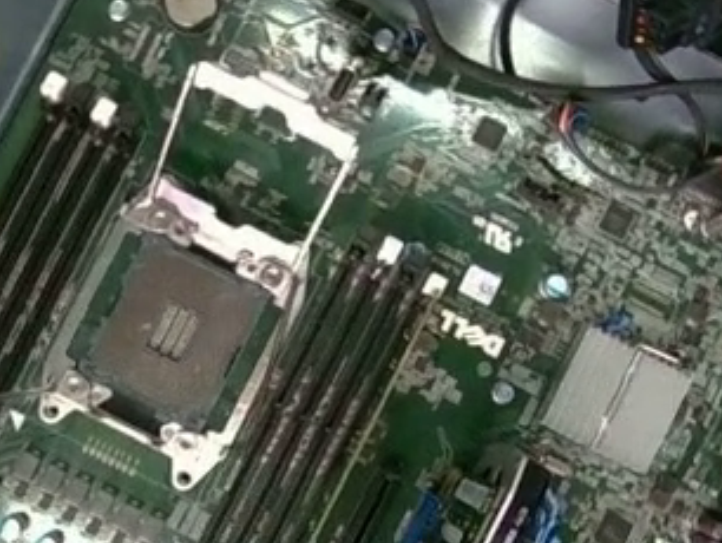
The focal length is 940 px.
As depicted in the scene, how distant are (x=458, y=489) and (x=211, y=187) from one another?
0.471 ft

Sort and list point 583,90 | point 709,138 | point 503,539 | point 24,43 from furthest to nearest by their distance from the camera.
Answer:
point 709,138 → point 583,90 → point 24,43 → point 503,539

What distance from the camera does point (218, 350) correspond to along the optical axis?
0.343 m

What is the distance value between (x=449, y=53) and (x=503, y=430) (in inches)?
5.53

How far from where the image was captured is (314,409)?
345 millimetres

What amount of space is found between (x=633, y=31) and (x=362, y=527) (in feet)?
0.657

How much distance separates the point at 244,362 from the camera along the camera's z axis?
0.346 m

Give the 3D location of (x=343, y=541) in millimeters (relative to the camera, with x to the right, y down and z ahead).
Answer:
(-7, 101, 342)

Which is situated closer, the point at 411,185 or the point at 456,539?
the point at 456,539

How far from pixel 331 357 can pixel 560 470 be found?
0.316 feet

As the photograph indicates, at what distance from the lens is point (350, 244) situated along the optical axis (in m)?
0.356

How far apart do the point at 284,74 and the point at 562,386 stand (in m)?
0.156

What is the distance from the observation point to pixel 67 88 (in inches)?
13.32

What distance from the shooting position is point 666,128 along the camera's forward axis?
388mm

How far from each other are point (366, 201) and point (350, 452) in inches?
3.71

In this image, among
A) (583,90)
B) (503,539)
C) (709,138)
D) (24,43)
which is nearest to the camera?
(503,539)

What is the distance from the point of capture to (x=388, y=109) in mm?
365

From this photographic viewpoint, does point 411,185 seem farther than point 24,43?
Yes

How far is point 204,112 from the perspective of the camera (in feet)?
1.169

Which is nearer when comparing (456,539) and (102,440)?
(456,539)

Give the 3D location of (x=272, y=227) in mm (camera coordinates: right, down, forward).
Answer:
(-34, -16, 355)

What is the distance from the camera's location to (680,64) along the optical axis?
1.216 ft

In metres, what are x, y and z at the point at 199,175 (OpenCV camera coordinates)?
(-0.061, -0.036, 0.354)
